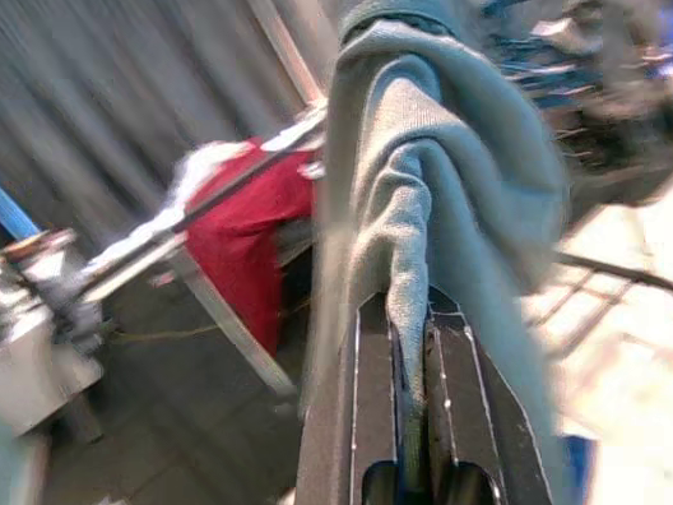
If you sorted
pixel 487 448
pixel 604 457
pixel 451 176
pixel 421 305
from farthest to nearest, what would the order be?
pixel 604 457 > pixel 451 176 > pixel 421 305 > pixel 487 448

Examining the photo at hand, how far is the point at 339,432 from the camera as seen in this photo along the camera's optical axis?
6.8 cm

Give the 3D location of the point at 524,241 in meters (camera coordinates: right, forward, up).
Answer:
(0.053, 0.144, 0.003)

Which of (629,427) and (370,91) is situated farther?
(629,427)

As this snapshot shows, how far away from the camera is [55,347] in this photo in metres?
0.748

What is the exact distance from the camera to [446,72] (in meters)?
0.139

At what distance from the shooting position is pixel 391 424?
6.8cm

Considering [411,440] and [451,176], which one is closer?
[411,440]

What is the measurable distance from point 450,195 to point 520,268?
48 millimetres

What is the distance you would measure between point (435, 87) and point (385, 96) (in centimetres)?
1.4

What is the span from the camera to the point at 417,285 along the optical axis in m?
0.088

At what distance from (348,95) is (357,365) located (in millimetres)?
98

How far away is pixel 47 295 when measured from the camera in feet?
2.462

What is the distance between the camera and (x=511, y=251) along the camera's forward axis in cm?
14.3

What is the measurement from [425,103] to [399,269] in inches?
2.14

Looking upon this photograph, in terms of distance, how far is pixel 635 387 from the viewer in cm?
109.8

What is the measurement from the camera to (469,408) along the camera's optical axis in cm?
6.9

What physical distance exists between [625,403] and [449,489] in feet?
3.993

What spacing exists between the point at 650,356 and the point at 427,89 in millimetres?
1252

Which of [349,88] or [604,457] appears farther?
[604,457]

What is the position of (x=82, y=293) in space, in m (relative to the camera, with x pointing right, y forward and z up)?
(-0.378, 0.791, -0.061)

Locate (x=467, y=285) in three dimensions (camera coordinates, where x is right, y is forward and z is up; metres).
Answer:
(0.028, 0.110, -0.007)

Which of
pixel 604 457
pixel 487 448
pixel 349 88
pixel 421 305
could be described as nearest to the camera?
pixel 487 448
